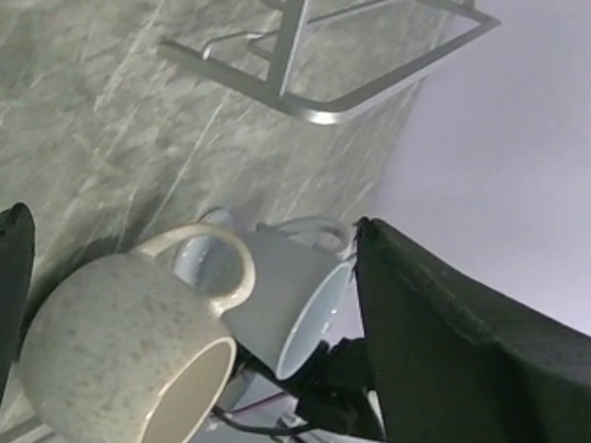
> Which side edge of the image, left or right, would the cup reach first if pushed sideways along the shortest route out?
left
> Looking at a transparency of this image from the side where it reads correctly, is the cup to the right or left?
left
